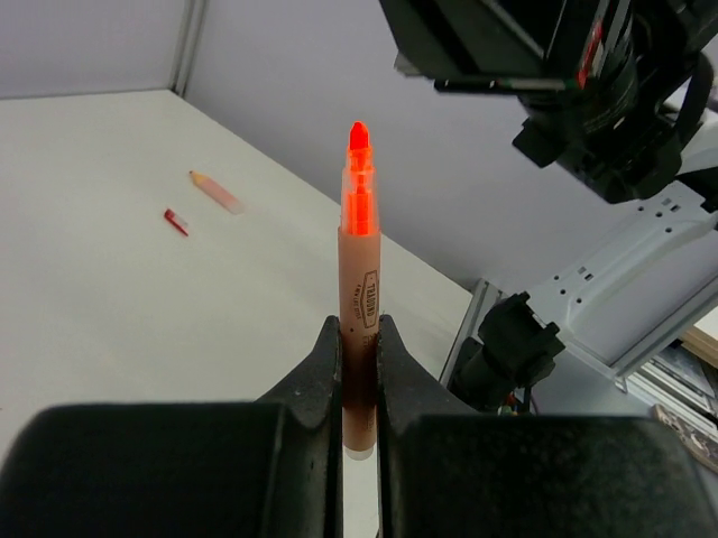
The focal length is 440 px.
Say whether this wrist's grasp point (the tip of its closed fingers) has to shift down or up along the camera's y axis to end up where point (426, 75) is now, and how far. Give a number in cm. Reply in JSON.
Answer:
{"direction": "up", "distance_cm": 8.6}

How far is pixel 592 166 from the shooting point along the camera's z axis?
0.26m

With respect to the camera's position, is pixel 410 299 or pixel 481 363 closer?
pixel 481 363

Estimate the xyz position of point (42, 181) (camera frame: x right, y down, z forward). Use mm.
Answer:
(-383, -107, 515)

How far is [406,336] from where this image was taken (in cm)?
60.8

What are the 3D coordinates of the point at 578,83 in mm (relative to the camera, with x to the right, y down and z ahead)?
(66, -59, 136)

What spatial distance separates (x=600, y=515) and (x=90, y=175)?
66.3 cm

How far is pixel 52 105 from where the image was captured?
63.8 centimetres

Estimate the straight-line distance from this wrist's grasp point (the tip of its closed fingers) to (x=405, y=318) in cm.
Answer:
49.5

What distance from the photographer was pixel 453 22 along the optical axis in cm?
12.0

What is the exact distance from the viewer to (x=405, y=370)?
97 mm

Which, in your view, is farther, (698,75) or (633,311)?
(633,311)

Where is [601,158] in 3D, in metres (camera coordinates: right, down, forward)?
(0.138, -0.066, 0.255)

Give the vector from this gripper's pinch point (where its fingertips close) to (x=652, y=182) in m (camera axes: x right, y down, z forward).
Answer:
(0.170, -0.071, 0.106)

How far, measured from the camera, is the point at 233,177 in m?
0.71

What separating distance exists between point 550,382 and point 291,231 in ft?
1.52

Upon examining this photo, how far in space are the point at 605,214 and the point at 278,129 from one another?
0.61 metres

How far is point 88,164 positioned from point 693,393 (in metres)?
1.13

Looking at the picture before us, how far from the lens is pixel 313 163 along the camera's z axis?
868 millimetres

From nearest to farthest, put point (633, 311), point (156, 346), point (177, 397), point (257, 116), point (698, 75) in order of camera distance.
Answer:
point (698, 75)
point (177, 397)
point (156, 346)
point (633, 311)
point (257, 116)

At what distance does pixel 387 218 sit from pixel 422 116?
0.20m

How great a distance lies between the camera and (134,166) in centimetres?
61.7

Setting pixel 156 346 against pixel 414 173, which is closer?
pixel 156 346

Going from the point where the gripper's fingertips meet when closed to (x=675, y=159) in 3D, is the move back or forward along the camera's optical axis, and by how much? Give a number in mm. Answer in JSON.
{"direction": "forward", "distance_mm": 101}

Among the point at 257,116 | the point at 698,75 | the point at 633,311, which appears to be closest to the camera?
the point at 698,75

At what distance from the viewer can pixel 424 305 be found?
68.6 centimetres

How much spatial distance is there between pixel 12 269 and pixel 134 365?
0.504 feet
